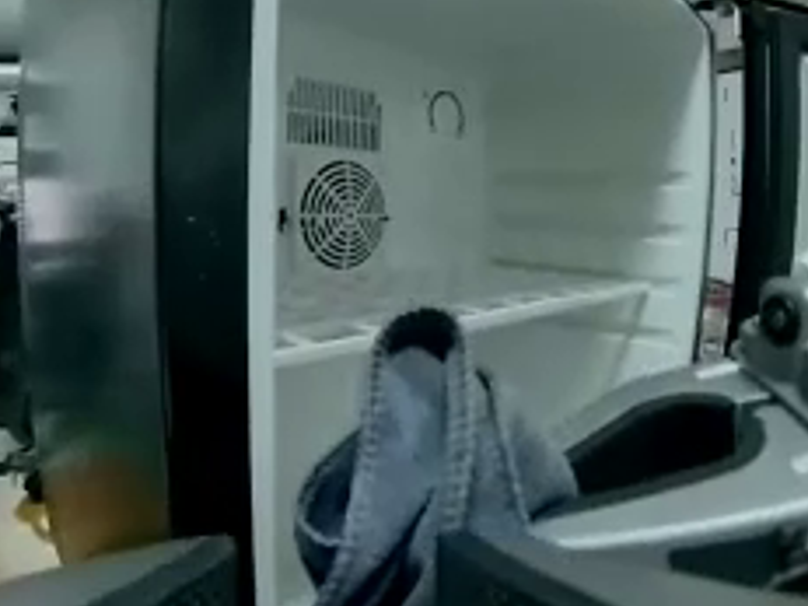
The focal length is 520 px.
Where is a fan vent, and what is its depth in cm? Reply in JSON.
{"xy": [337, 215], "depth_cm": 38.6}
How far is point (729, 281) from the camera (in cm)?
33.8
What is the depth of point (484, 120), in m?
0.488
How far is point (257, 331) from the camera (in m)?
0.123
